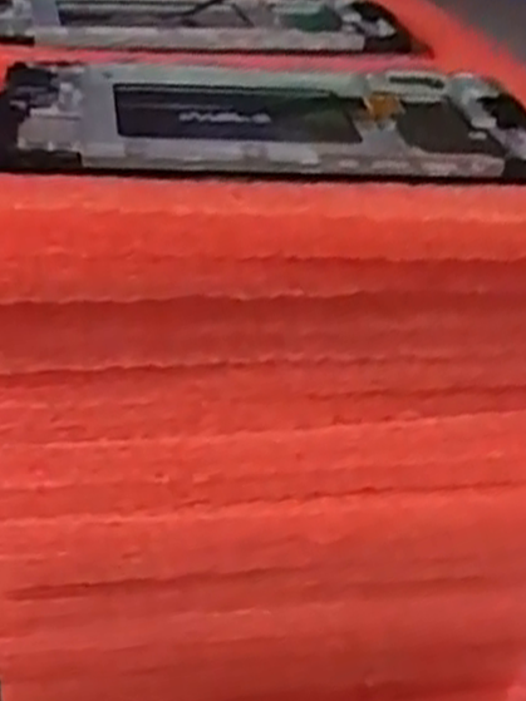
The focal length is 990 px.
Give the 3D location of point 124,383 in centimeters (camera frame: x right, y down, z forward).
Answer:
(-3.8, 0.9, 26.9)

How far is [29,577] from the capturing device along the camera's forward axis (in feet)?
0.97

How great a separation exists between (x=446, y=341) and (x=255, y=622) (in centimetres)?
11.9

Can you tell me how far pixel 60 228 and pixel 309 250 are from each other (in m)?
0.06

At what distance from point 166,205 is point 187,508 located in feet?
0.33

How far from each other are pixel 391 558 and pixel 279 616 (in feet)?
0.14

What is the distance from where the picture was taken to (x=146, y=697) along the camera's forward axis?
1.143 feet

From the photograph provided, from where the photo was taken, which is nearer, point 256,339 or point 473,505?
point 256,339

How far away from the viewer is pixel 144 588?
1.016ft

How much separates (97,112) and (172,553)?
0.434 ft

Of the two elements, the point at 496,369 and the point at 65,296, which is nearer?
the point at 65,296

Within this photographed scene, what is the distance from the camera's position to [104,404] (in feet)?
0.89

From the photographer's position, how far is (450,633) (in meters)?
0.36

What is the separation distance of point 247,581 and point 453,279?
0.394ft

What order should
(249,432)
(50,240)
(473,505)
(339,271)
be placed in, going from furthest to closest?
1. (473,505)
2. (249,432)
3. (339,271)
4. (50,240)

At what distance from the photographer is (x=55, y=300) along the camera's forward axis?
0.794ft

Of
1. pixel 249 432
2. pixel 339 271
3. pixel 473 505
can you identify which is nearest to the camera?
pixel 339 271

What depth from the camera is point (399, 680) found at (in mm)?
375

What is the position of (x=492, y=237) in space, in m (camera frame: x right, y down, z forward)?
(0.058, -0.028, 0.256)

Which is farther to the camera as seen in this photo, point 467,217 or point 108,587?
point 108,587

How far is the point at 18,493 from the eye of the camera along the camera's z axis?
282 mm

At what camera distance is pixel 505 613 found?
358mm

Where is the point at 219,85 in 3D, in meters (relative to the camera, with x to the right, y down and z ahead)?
(-0.014, -0.084, 0.326)
